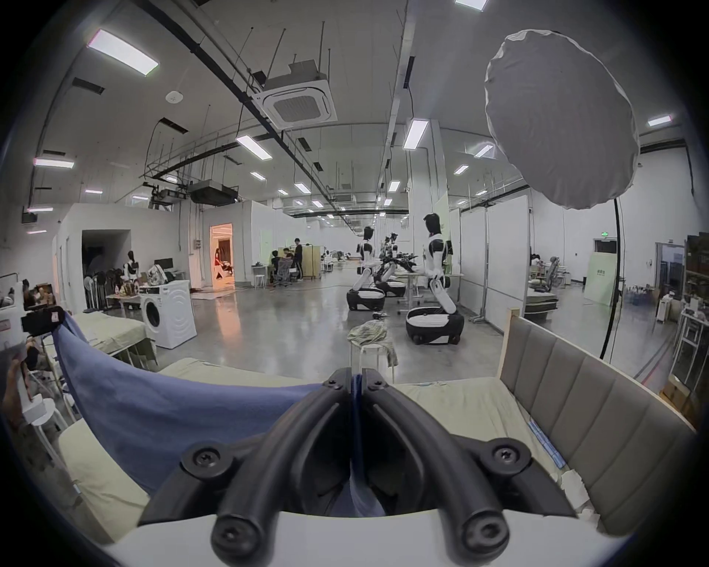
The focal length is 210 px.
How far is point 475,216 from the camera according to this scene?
10.112ft

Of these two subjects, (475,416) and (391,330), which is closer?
(475,416)

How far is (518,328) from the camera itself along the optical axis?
77.2 centimetres

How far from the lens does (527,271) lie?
1.883 m

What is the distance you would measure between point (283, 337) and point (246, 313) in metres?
1.599

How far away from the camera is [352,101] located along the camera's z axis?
13.651 feet

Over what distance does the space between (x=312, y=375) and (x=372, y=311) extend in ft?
7.304

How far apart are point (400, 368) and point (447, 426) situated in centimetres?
130.3

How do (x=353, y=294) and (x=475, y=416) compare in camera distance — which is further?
(x=353, y=294)

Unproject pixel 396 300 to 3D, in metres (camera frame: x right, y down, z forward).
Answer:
(0.952, 0.380, 4.728)

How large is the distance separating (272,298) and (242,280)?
8.635 ft

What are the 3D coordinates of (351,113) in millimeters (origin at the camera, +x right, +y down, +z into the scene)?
(-84, -4889, 4728)

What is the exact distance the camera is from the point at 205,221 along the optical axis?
258.00 inches

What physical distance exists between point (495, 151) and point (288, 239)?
882.5 centimetres

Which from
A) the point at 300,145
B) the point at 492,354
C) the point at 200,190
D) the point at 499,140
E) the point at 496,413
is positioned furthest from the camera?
the point at 300,145

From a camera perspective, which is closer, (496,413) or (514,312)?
(496,413)

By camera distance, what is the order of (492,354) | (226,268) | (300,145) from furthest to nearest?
(226,268)
(300,145)
(492,354)

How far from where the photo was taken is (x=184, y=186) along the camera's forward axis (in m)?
5.048

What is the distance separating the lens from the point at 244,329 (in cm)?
300.0

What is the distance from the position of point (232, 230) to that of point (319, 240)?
11.123ft

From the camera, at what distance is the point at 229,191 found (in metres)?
6.025

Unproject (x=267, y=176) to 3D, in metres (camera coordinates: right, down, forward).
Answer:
(-3.711, -4.629, 7.797)

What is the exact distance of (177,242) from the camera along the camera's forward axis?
5829mm
